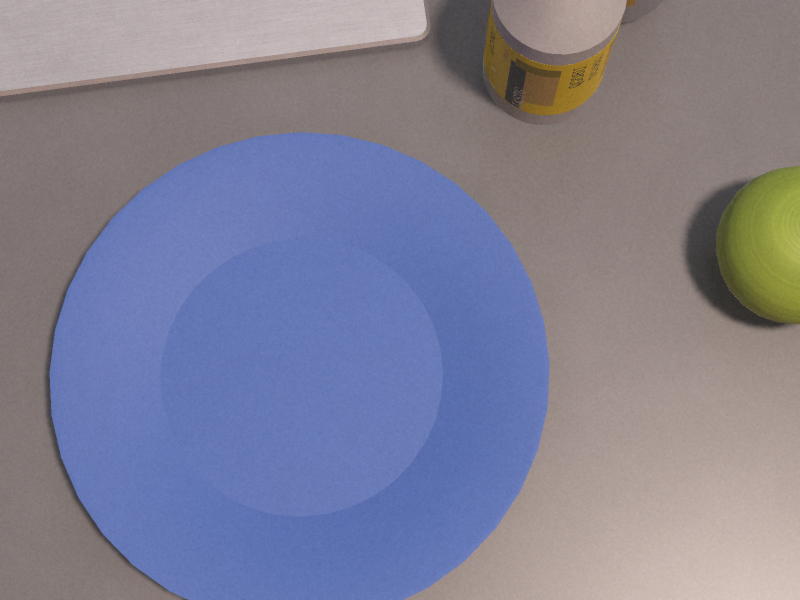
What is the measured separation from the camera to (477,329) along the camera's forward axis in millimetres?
753

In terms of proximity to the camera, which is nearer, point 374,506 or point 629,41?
point 374,506

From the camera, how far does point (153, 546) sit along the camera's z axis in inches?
28.48

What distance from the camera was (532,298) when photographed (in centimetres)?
74.8

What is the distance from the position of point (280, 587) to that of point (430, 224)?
0.196 meters

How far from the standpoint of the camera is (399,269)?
30.15 inches

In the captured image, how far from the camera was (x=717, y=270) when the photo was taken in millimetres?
770

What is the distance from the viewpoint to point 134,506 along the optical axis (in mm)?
730

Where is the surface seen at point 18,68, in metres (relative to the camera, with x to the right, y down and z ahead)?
(-0.200, -0.121, 0.785)

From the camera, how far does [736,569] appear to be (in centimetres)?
73.5

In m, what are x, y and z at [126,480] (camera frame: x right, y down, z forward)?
(-0.134, 0.088, 0.734)

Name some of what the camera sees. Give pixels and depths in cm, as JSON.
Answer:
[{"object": "plate", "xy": [299, 374], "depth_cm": 75.4}]

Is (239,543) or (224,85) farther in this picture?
(224,85)

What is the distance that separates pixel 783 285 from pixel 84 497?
0.350m

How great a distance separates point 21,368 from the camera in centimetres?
76.0

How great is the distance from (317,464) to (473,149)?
0.604ft

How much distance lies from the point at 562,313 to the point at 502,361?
0.145ft

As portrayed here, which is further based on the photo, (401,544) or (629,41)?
(629,41)
